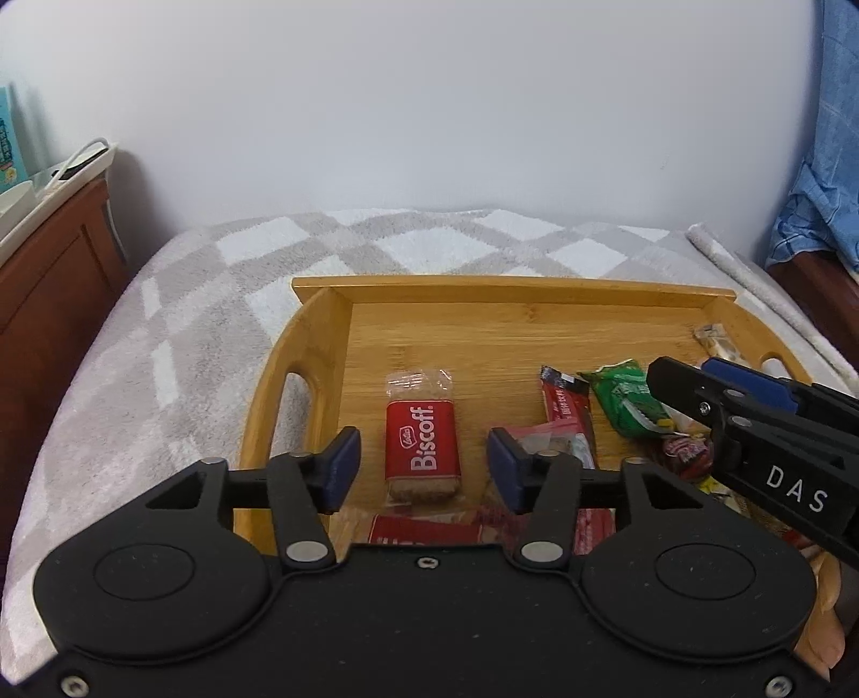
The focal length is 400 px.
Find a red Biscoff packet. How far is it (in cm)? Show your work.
Position in the image: (422, 454)
Endpoints: (385, 439), (455, 434)
Span in pixels = √((455 - 385)² + (439 - 434)²) = 70 px
Real span ≈ 3.5 cm
Depth = focal length · real span / span in pixels = 400 · 3.5 / 70 = 20.0 cm
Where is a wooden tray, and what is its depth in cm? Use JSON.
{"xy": [490, 331], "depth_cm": 26.3}
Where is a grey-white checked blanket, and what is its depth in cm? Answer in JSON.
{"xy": [159, 393], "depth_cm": 23.0}
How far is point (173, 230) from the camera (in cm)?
45.0
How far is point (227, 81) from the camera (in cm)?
32.9
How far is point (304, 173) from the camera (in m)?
0.42
